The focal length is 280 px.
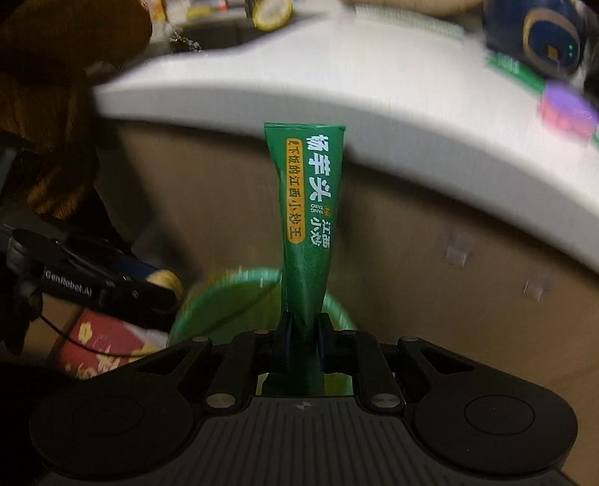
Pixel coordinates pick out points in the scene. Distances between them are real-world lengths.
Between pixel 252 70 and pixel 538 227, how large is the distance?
0.323 metres

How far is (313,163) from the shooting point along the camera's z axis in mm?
128

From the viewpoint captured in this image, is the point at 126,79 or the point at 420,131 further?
the point at 126,79

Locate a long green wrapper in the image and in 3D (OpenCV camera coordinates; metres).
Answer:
(307, 209), at (0.002, -0.021, 0.129)

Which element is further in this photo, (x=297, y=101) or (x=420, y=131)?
(x=297, y=101)

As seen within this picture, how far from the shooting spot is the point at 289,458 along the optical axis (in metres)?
0.039

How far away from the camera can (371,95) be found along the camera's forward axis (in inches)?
8.37

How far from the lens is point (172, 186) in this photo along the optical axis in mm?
407

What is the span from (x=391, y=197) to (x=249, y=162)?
0.161 meters

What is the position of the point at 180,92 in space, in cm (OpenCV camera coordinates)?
(-13.5, -17.7, 24.8)

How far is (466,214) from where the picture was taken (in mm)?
223

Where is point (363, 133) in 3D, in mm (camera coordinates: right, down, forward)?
(47, -95, 201)

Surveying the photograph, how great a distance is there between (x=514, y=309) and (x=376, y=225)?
20.1 cm

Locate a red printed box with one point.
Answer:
[100,343]

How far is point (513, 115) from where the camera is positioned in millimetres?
208

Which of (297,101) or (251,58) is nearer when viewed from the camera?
(297,101)

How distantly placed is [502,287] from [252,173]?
12.33 inches

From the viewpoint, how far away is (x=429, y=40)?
1.117ft

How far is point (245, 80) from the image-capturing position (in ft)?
0.731
